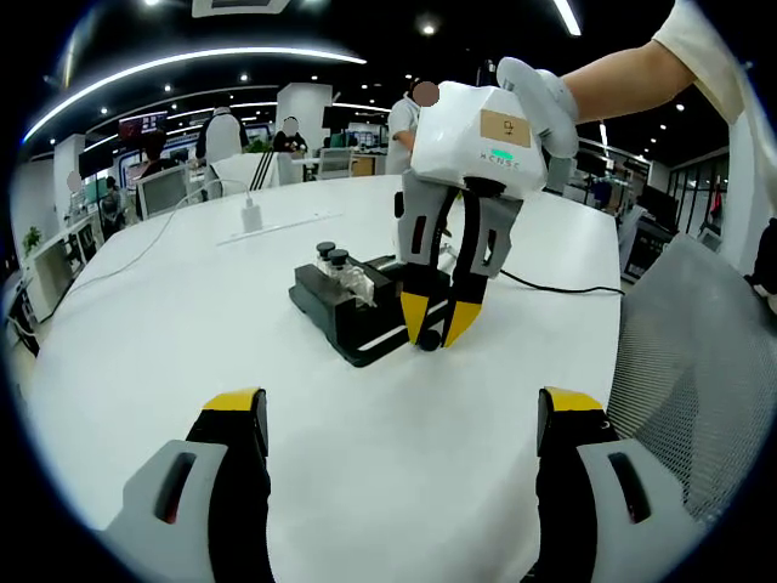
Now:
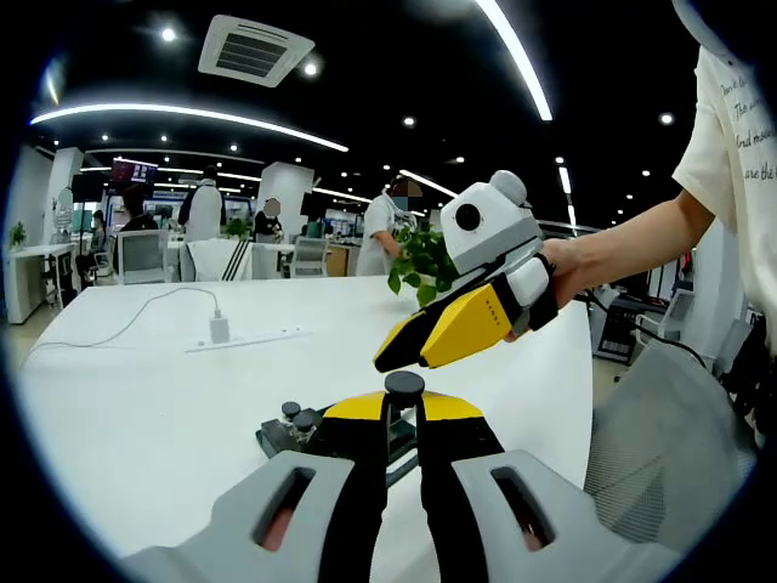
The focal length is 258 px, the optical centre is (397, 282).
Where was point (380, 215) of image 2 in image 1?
[402, 117]
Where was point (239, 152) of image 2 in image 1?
[250, 81]
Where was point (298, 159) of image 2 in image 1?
[314, 77]
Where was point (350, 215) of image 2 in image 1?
[373, 127]
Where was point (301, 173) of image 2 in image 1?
[319, 89]
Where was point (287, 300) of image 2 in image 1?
[316, 195]
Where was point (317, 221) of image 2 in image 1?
[340, 133]
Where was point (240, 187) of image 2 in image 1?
[256, 114]
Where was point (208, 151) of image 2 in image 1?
[216, 87]
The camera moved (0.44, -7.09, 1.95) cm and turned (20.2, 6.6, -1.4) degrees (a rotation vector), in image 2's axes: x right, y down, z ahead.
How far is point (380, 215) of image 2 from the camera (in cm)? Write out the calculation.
Match in image 1: (402, 117)
Lens distortion: too large to triangulate
Depth by eye ≈ 165.0 cm
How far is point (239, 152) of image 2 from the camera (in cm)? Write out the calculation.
Match in image 1: (250, 81)
Lens distortion: too large to triangulate
Depth by eye ≈ 437.4 cm
